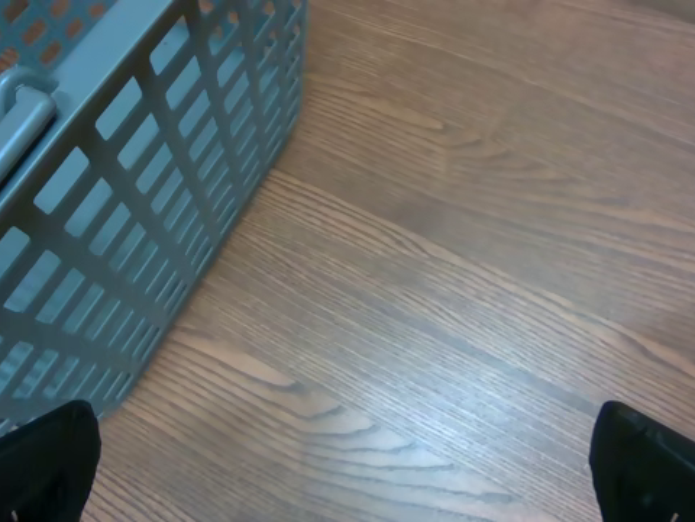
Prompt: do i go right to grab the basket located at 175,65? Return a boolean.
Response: False

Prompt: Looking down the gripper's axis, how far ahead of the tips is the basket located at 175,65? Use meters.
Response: 0.148 meters

